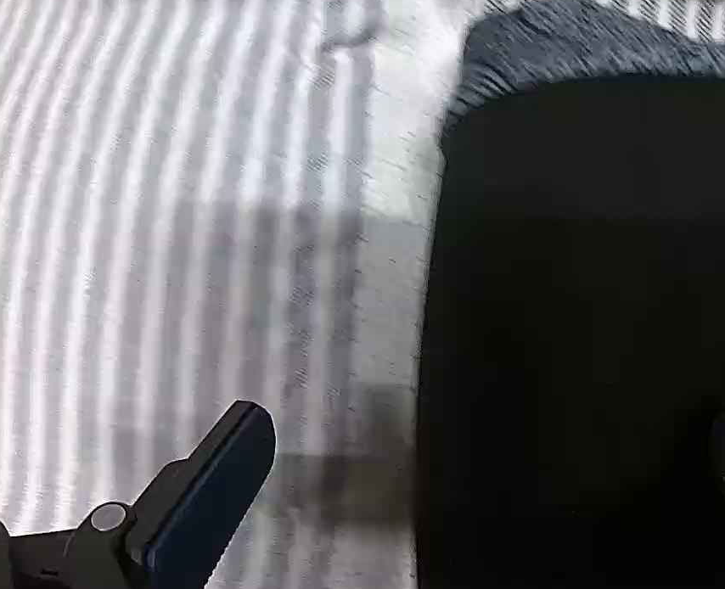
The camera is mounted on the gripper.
[request] What depth does the camera see the folded black pants at (697, 322) at?
[reply] 95 mm
[request] Say which is nearer to the lens: point (579, 203) or the striped bed sheet at (86, 203).
[reply] Point (579, 203)
[request] Which one is closer up, point (621, 61) or point (148, 110)?
[reply] Point (621, 61)
[request] Tell me if point (622, 106) is beyond 140 mm from the camera.
[reply] Nope
[request] What distance is point (365, 315) from the camera at?
[reply] 146 mm
[request] At what distance from the camera does point (625, 339) appear?
[reply] 100 mm
[request] Quick one: depth of point (344, 510)?
[reply] 140 mm
